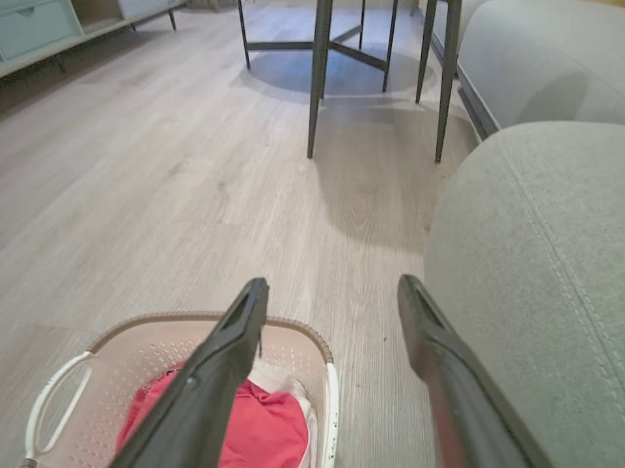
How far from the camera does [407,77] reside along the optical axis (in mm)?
1468

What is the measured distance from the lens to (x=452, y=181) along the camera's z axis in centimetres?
44.6

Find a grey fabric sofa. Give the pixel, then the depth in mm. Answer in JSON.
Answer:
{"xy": [597, 260], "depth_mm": 220}

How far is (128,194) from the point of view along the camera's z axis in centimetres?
88.0

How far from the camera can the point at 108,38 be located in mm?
2211

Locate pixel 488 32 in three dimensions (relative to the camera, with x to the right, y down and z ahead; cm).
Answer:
(61.0, -70.0, 105.3)

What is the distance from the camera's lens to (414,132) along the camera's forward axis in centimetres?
108.3

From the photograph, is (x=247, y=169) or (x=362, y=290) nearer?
(x=362, y=290)

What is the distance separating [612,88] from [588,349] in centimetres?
55.1

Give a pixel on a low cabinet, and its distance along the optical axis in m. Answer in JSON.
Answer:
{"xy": [12, 26], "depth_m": 1.224}

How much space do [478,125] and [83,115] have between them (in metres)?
1.511

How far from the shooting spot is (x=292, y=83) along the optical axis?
1464 millimetres

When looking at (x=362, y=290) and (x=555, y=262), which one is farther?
(x=362, y=290)

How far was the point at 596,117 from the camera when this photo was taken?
20.12 inches

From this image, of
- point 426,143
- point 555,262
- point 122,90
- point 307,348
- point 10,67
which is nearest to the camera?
point 555,262

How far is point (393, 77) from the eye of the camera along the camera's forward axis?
147.4cm

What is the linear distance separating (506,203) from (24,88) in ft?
6.988

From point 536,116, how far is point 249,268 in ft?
2.372

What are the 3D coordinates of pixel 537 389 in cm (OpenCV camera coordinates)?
(15.7, 10.9, 21.3)
